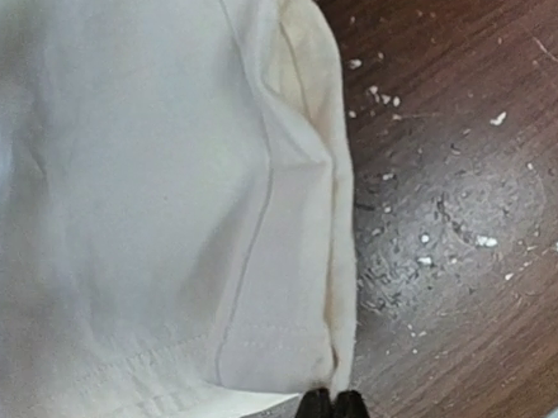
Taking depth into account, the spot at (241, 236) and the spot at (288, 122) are 3.7 cm apart.
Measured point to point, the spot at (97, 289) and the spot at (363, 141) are 10.0 cm apart.
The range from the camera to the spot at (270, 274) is 12.7 cm.
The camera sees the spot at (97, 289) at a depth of 13.5 cm.
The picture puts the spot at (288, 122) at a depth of 11.9 cm.
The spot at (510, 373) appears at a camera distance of 13.8 cm.
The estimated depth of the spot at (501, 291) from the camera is 13.3 cm.
